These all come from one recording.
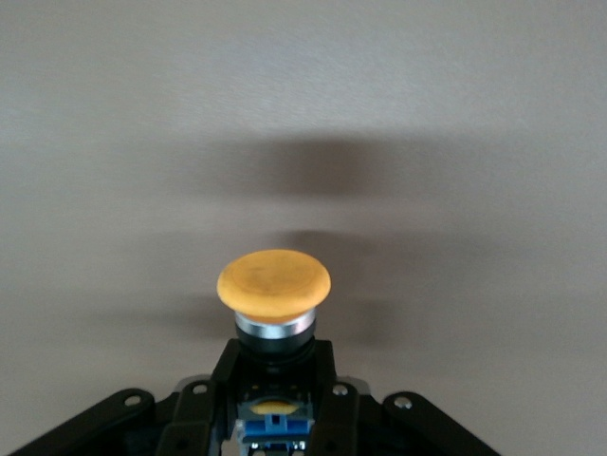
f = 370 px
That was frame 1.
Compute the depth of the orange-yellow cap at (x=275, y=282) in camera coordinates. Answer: Estimated at 0.131 m.
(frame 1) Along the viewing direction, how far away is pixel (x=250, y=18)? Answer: 0.170 m from the camera.
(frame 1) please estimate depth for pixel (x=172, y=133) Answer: Looks like 0.186 m.
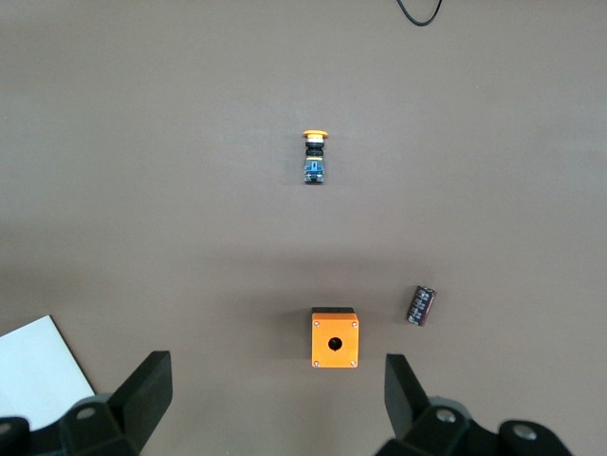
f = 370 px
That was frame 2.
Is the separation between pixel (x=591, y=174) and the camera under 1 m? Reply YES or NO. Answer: YES
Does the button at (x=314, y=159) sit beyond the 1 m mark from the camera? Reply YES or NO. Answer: NO
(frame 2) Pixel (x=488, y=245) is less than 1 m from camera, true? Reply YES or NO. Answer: YES
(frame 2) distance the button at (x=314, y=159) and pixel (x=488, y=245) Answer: Best guess: 0.329 m.
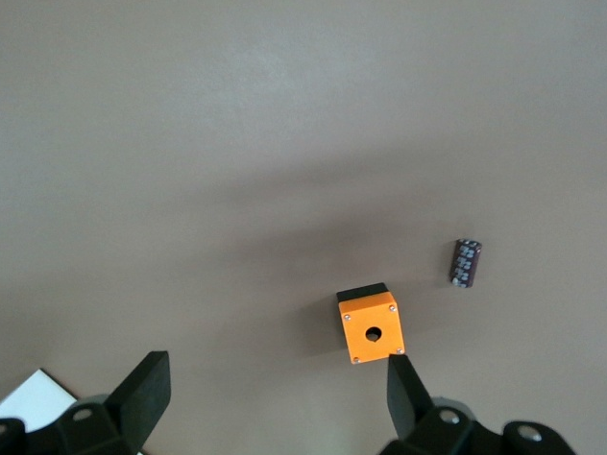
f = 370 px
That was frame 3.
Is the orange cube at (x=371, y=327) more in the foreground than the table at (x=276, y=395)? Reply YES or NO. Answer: YES
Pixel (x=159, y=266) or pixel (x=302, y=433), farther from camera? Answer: Pixel (x=302, y=433) is the more distant one.
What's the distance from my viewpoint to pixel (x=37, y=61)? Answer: It's roughly 0.439 m from the lens.
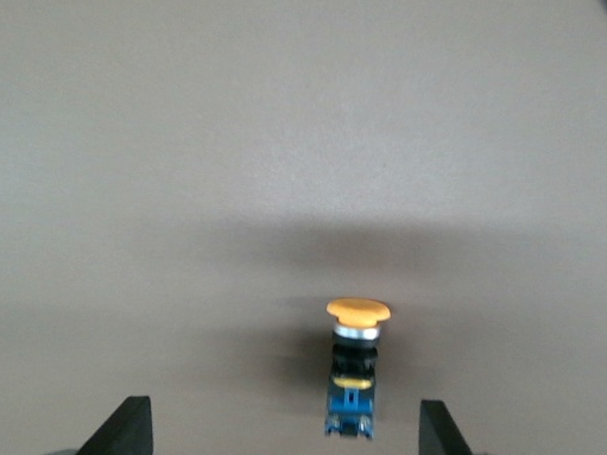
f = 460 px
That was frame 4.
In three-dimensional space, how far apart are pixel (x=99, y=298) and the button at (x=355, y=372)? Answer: Roughly 0.184 m.
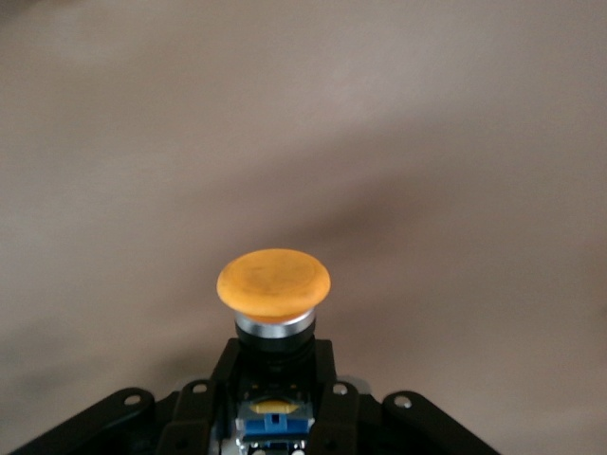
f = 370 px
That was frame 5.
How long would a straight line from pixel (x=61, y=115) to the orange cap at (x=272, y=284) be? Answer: My estimate is 0.463 m.
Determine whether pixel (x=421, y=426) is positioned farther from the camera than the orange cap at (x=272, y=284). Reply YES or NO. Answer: NO
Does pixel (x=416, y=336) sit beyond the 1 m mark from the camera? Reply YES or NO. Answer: NO
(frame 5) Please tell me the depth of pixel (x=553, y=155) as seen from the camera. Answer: Roughly 0.390 m.
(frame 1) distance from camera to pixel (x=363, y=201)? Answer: The camera is 0.188 m from pixel (x=363, y=201).
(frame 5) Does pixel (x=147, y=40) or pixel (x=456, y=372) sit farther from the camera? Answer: Pixel (x=456, y=372) is further.
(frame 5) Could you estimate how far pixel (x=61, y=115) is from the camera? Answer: The depth is 0.451 m.
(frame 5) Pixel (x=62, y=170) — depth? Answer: 0.475 m.
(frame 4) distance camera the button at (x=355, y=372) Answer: Roughly 0.267 m.
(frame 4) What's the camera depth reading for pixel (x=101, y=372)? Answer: It's 0.324 m away.
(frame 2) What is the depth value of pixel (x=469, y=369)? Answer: 0.645 m or so.
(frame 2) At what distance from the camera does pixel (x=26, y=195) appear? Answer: Its depth is about 0.608 m.
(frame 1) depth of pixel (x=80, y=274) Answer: It's about 0.209 m away.
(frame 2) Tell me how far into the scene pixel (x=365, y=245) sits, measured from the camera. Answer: 0.619 m or so.
